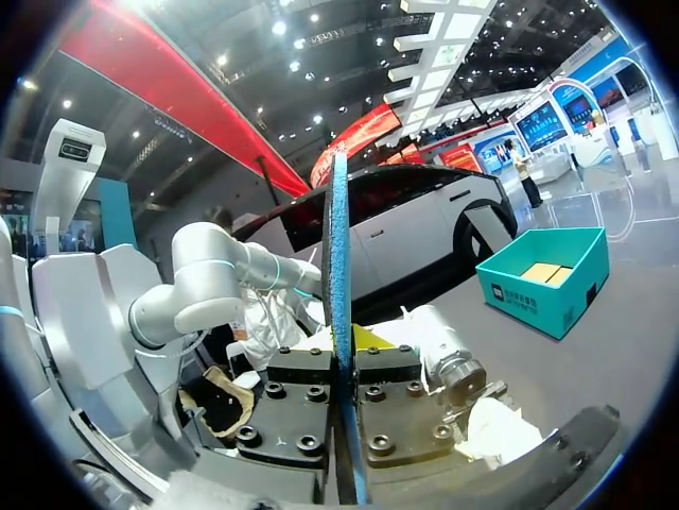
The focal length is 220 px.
What's the camera's distance to the spot at pixel (365, 261)?
2.68 m.
How far back from the lens is the spot at pixel (414, 284)?
2.66 m.
Camera distance of the spot at pixel (410, 101)?
5.81 m.
What's the depth of the spot at pixel (226, 113) in this frame?
3.95 m.
I need to know: is the spot at pixel (476, 227) nearer the camera than the spot at pixel (393, 337) is? Answer yes or no.
No.
